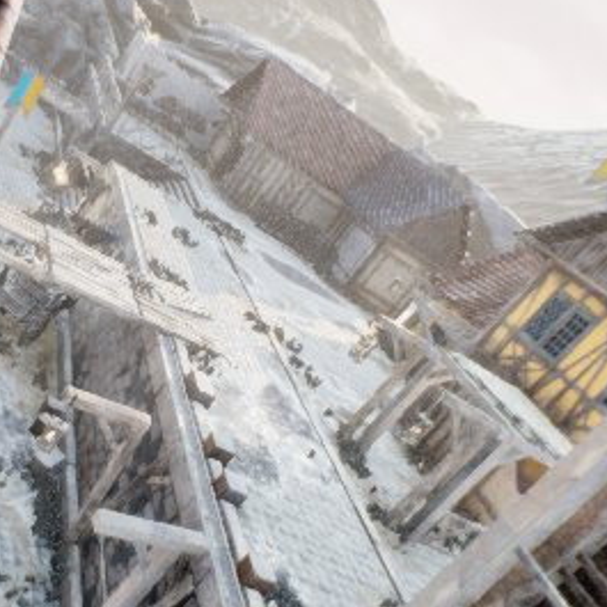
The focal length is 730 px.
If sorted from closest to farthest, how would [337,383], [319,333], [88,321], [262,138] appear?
1. [88,321]
2. [337,383]
3. [319,333]
4. [262,138]

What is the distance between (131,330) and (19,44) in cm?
2957

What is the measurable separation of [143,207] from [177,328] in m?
8.53

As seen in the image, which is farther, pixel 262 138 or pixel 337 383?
pixel 262 138

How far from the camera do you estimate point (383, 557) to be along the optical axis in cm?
1369

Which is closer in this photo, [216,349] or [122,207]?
[216,349]

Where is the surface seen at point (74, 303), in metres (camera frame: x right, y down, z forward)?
(-6.62, 0.01, 20.13)

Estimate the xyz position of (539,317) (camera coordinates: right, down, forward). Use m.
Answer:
(5.62, 0.37, 19.62)

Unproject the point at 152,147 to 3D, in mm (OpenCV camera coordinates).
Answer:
(-6411, -6423, 29793)

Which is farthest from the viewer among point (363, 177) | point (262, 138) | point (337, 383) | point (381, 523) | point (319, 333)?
point (363, 177)

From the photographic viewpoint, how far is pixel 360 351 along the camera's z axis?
15.9 m

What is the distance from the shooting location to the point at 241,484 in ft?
38.0

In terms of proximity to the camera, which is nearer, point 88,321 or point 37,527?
point 37,527

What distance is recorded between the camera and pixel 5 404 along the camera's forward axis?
1528cm

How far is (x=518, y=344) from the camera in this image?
19.7m

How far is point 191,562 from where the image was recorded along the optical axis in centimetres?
1032

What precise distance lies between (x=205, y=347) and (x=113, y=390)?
222 centimetres

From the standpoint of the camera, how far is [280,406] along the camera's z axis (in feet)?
54.4

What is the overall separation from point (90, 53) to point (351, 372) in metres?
27.6

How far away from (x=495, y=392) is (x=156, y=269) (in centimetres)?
853

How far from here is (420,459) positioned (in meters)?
19.6

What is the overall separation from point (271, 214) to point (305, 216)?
1.64 metres

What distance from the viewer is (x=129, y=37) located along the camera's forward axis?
1581 inches
